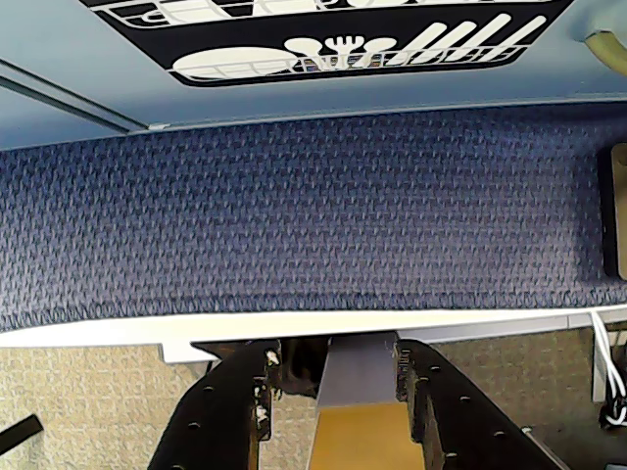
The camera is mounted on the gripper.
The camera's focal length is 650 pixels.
the depth at the point at (580,237)?
0.256 m
How far into the scene is the point at (584,278), counting from the camera?
0.258 m
What's the range from the camera to the point at (99,22)?
0.159 m
